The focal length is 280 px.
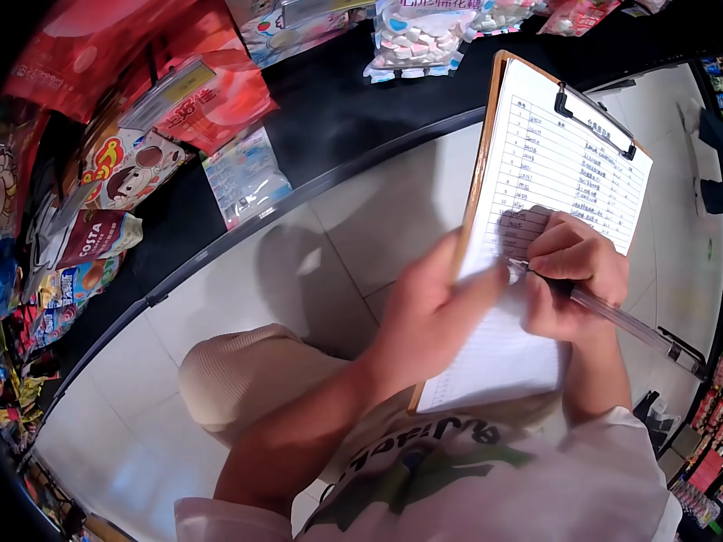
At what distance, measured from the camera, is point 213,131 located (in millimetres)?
296

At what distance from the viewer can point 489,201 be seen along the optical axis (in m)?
0.164

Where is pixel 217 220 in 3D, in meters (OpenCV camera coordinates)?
(-0.286, -0.097, 0.491)

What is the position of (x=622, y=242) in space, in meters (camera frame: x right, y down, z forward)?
(0.264, -0.029, 0.189)

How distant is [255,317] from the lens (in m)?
0.645

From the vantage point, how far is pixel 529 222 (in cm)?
17.1

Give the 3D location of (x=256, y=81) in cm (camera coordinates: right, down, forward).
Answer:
(-13.0, -22.1, 25.6)

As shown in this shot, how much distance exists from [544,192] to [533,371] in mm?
192

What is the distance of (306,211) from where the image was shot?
0.616m

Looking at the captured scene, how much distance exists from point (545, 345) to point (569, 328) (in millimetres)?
108

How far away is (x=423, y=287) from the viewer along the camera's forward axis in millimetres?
174

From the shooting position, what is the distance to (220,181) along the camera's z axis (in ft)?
1.560

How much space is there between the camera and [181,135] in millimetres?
255

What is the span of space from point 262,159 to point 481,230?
44.0 centimetres

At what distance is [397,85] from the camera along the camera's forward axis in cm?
47.7

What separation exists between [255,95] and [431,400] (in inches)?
15.26

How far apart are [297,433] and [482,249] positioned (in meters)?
0.212
